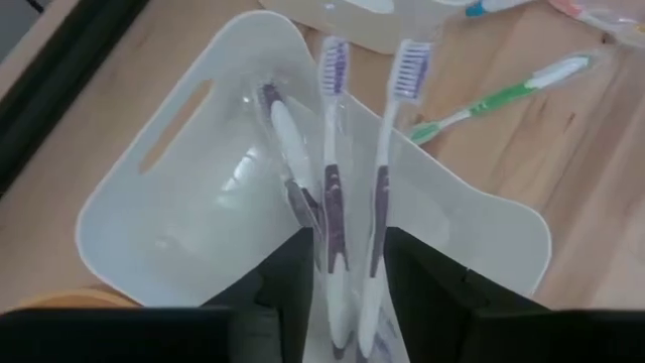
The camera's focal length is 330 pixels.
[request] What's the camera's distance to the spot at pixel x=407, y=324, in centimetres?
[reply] It's roughly 8.6 centimetres from the lens.
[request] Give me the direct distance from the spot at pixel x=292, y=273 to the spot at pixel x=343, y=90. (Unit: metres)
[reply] Approximately 0.114 metres.
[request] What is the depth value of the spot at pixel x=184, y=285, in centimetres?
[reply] 20.5 centimetres.
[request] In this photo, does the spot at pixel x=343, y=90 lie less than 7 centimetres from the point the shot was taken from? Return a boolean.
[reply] False
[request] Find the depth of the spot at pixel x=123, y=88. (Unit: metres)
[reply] About 0.210 metres from the camera.
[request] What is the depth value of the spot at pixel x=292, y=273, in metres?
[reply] Estimated at 0.070 metres.
